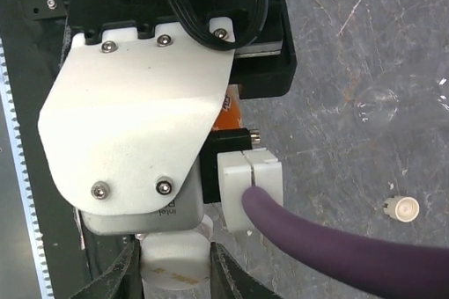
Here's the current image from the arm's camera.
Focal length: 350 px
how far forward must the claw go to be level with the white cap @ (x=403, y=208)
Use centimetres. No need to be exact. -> 20 centimetres
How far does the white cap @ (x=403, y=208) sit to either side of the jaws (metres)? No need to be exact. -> 0.29 metres to the right
